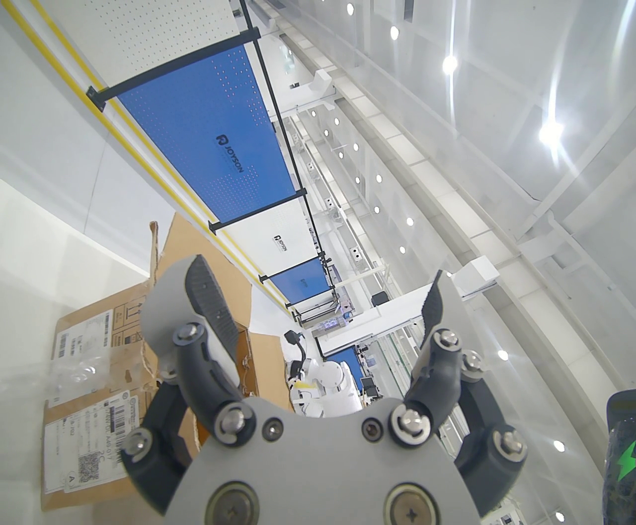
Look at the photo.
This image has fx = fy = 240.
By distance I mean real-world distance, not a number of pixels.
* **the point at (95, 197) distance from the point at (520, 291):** 19.5ft
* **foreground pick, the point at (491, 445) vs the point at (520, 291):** the point at (491, 445)
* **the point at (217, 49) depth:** 4.9ft
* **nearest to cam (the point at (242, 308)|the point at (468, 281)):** the point at (242, 308)
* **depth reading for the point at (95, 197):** 4.1ft
